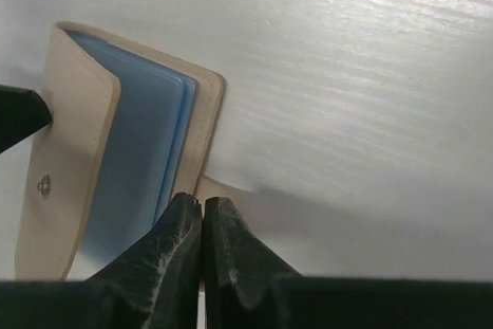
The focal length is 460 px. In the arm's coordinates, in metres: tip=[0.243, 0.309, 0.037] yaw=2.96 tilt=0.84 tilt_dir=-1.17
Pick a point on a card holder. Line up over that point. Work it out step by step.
Card holder: pixel (119, 152)
Spot straight below the gripper: (245, 186)
Gap right in the image ≈ -0.054 m
Gap up in the image ≈ 0.008 m
Image right, in the arm's axes = (cos(yaw), sin(yaw)) = (cos(2.96), sin(2.96)) = (-0.984, 0.181)
Image up, in the arm's axes = (-sin(yaw), cos(yaw)) = (-0.181, -0.984)
Move = gap right · image right + gap up · image up = -0.054 · (-0.984, 0.181) + 0.008 · (-0.181, -0.984) = (0.052, -0.018) m
New position = tip + move = (0.243, 0.309) + (0.052, -0.018) = (0.295, 0.291) m
Distance to move = √(0.052² + (-0.018)²) = 0.055 m
Lined up to begin with (within 0.02 m)? 0.055 ≥ 0.02, so no
